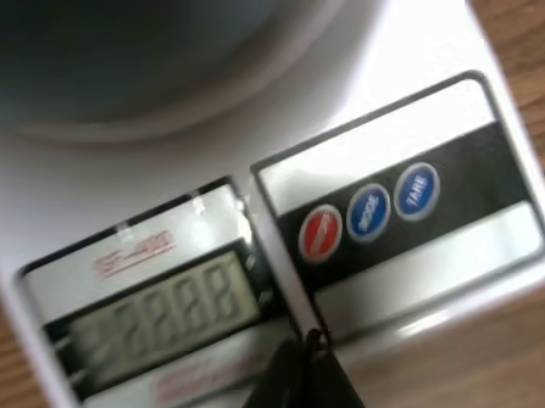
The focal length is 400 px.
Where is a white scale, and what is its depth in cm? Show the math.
Location: (348, 206)
Endpoints: (3, 306), (518, 117)
Size in pixels = √((518 - 3)² + (306 - 117)²) = 549 px
Physical size ≈ 15.2 cm
Depth = focal length × physical size / size in pixels = 400 × 15.2 / 549 = 11.1 cm
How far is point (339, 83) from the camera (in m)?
0.107
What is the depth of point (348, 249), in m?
0.109
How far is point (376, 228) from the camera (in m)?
0.108
